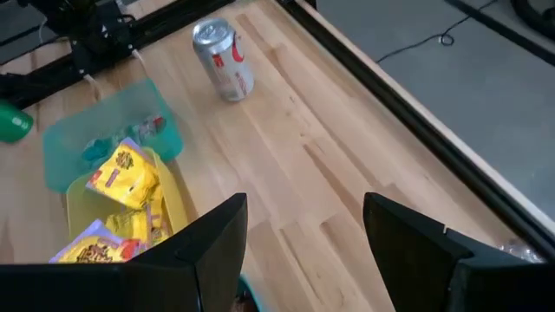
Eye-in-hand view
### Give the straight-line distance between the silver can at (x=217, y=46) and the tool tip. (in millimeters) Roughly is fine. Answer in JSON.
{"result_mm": 339}

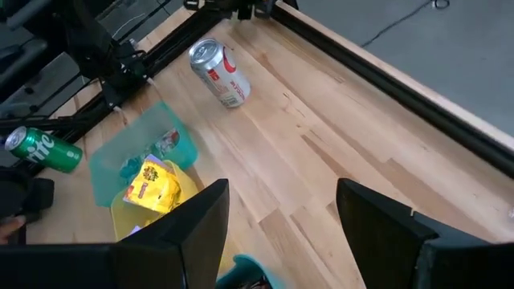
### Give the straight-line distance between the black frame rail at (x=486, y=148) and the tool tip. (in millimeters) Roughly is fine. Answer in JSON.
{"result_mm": 327}

